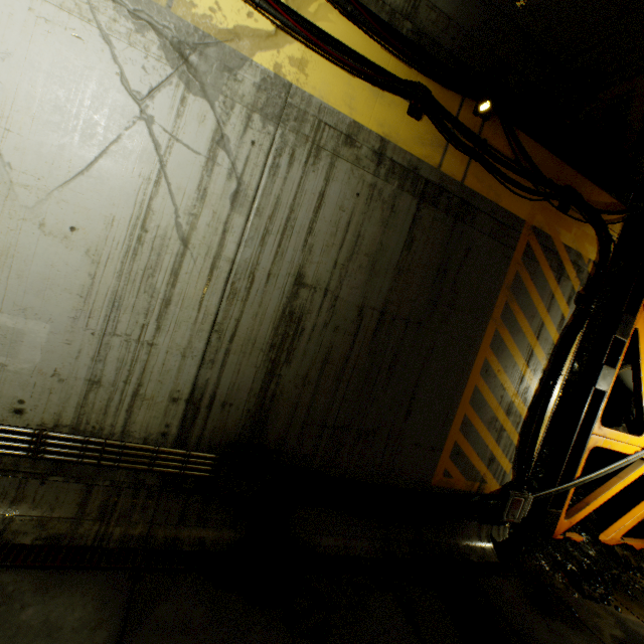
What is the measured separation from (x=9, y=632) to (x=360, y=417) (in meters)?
3.76

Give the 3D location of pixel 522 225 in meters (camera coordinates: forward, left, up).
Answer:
(4.99, -3.11, 1.49)

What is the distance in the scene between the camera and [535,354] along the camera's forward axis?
217 inches

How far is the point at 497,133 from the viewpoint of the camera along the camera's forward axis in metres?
4.59

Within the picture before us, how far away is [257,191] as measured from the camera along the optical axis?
369cm

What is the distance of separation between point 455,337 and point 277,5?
15.2 ft

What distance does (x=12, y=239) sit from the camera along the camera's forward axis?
3.06m

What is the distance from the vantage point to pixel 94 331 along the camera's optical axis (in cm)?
338

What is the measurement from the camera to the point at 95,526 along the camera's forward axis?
3479 mm

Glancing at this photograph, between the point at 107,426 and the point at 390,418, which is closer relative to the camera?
the point at 107,426

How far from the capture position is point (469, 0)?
385 centimetres

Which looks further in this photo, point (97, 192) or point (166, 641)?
point (97, 192)

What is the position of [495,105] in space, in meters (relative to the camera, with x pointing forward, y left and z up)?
(4.43, -2.39, 2.98)

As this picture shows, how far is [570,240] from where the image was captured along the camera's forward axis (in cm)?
536

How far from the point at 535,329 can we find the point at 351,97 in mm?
4569

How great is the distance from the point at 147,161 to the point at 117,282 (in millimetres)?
1284

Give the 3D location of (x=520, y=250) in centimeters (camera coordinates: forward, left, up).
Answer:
(505, -312, 113)

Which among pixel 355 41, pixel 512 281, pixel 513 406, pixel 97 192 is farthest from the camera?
pixel 513 406

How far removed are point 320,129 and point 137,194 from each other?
2.17m

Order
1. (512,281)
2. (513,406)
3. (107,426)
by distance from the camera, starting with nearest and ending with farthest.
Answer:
(107,426) < (512,281) < (513,406)

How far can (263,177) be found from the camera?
368 centimetres

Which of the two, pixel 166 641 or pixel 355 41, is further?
pixel 355 41

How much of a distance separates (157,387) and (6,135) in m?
2.74
